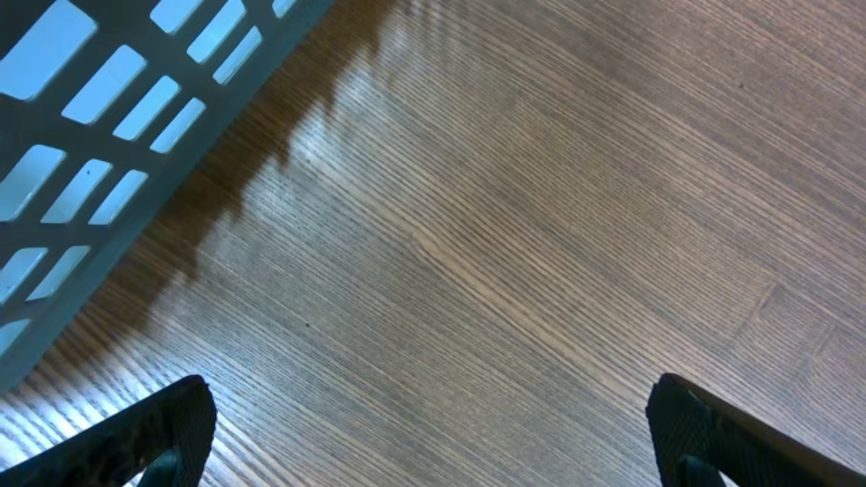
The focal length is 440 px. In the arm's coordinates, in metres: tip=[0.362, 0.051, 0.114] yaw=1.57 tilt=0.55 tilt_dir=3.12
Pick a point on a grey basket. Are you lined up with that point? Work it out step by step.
Grey basket: pixel (133, 75)
Spot straight below the gripper: (429, 334)
Gap right in the picture ≈ -0.096 m
Gap up in the picture ≈ 0.091 m
Picture right, in the arm's axes = (cos(yaw), sin(yaw)) = (cos(1.57), sin(1.57)) = (0.001, 1.000)
Picture up, in the arm's axes = (-sin(yaw), cos(yaw)) = (-1.000, 0.001)
Move = gap right × picture right + gap up × picture up = -0.096 × (0.001, 1.000) + 0.091 × (-1.000, 0.001) = (-0.091, -0.096) m
Goal = tip + move = (0.362, 0.051) + (-0.091, -0.096) = (0.271, -0.045) m
Distance to move = √((-0.091)² + (-0.096)²) = 0.132 m
Lined up (within 0.02 m)? 0.132 ≥ 0.02, so no
